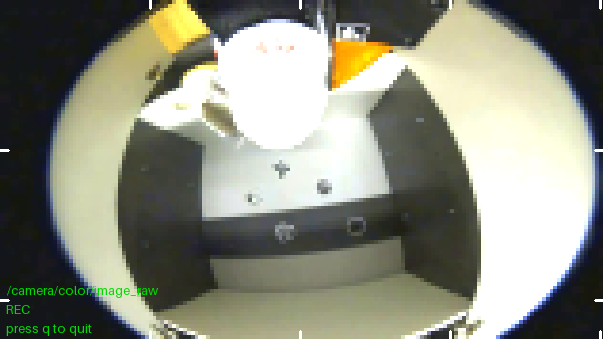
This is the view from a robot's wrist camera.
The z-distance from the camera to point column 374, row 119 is 407 mm.
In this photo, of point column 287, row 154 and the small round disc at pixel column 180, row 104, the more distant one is point column 287, row 154.
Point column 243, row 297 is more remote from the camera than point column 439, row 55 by 197 mm.
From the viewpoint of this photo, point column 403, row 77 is 228 mm away.
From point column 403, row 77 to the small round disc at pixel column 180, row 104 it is 377 mm.
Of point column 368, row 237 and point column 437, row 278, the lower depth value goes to point column 437, row 278.
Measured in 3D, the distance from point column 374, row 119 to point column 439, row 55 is 293 mm.
